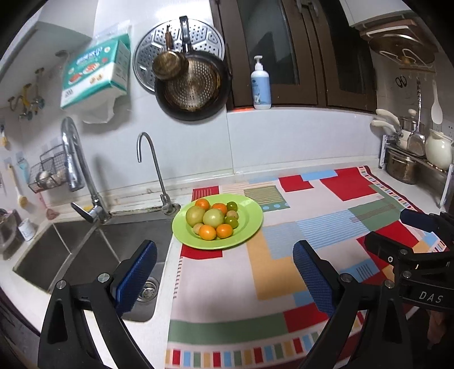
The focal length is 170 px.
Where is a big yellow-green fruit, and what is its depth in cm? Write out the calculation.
Pixel: (194, 214)
Edge pixels: (191, 226), (197, 206)
Size in the image = sqrt((197 - 191)^2 + (226 - 206)^2) = 21 px
Real size: about 4.9 cm
Distance = focal length * real size / size in the image = 170 * 4.9 / 21 = 39.7 cm
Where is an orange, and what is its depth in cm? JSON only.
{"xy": [207, 232], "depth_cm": 35.3}
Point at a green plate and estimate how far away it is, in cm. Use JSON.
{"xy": [249, 210], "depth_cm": 43.6}
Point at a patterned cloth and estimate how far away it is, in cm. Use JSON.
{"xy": [243, 308], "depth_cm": 22.1}
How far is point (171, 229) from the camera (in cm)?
45.9
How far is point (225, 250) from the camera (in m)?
0.340
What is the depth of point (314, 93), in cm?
53.4
